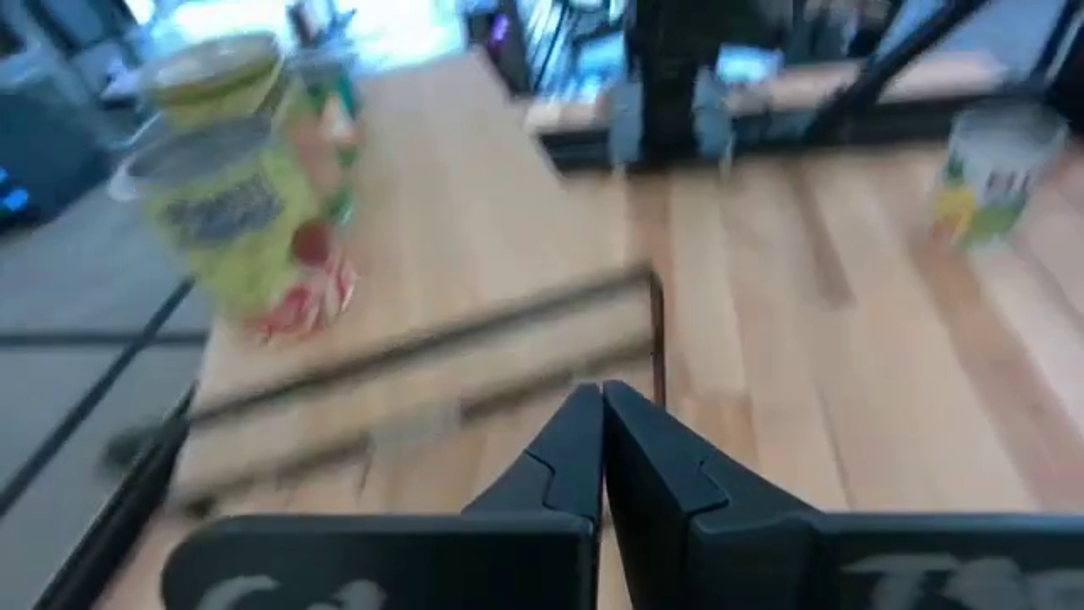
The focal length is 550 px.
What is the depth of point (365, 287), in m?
0.28
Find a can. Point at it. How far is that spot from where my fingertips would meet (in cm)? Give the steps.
Where the fingertips would meet: at (598, 406), depth ≈ 11.0 cm
Can: at (221, 185), depth ≈ 20.5 cm
Forward = object depth - fingertip depth = 20.5 - 11.0 = 9.5 cm
Right of the fingertips ≈ -13.3 cm
Down from the fingertips ≈ -6.6 cm
Straight-line distance = sqrt(forward^2 + right^2 + down^2) = sqrt(9.5^2 + (-13.3)^2 + (-6.6)^2) = 17.6 cm
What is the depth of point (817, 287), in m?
0.42
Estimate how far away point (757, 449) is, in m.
0.34
